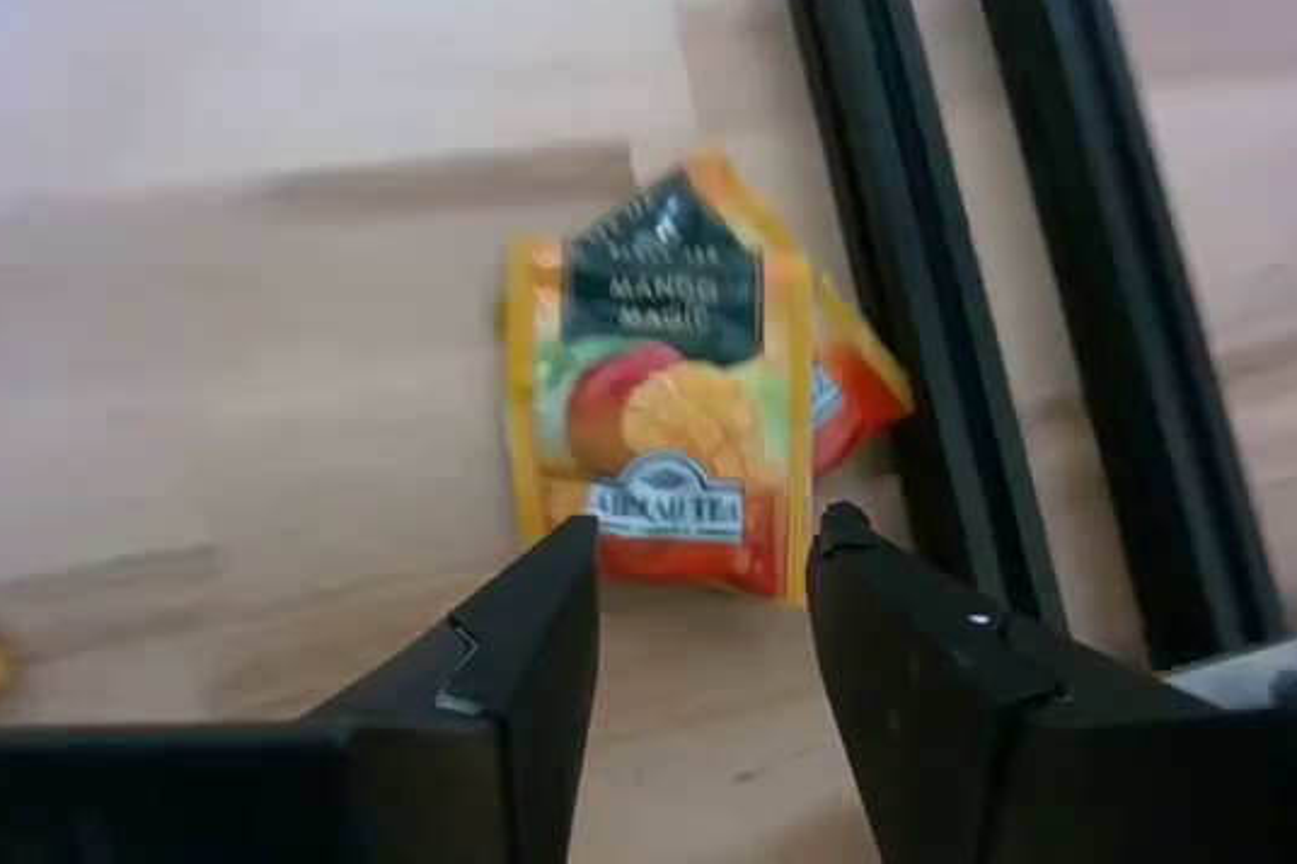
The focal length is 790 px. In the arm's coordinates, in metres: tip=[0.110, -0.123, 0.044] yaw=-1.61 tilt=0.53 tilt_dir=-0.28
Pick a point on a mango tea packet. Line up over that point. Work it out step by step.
Mango tea packet: pixel (661, 378)
Spot straight below the gripper: (657, 558)
Gap right in the image ≈ 0.001 m
Gap up in the image ≈ 0.039 m
Image right, in the arm's axes = (cos(yaw), sin(yaw)) = (cos(-1.61), sin(-1.61)) = (-0.039, -0.999)
Image up, in the arm's axes = (-sin(yaw), cos(yaw)) = (0.999, -0.039)
Move = gap right · image right + gap up · image up = 0.001 · (-0.039, -0.999) + 0.039 · (0.999, -0.039) = (0.039, -0.003) m
Goal = tip + move = (0.110, -0.123) + (0.039, -0.003) = (0.149, -0.126) m
Distance to move = √(0.039² + (-0.003)²) = 0.039 m
Lined up before moving (within 0.02 m)? 0.039 ≥ 0.02, so no
